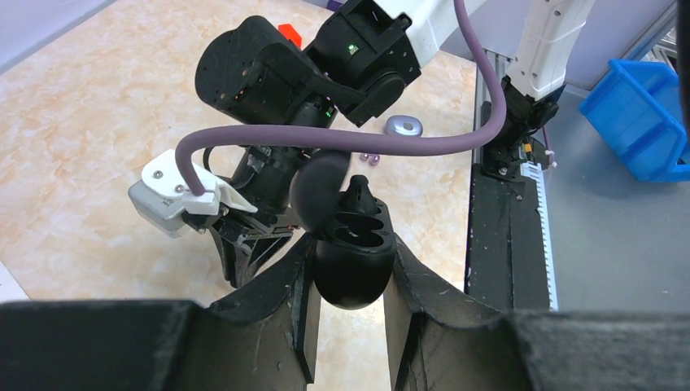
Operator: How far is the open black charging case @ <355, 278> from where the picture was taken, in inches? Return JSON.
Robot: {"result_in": 4.1}
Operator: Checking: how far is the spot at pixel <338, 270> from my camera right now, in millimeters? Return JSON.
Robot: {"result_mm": 106}
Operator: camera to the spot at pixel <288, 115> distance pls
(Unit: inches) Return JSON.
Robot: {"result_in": 10.4}
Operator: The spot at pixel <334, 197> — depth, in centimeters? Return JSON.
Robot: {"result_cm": 11.7}
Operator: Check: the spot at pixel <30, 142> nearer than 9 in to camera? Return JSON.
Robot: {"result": false}
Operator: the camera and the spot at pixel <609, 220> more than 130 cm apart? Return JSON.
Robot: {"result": false}
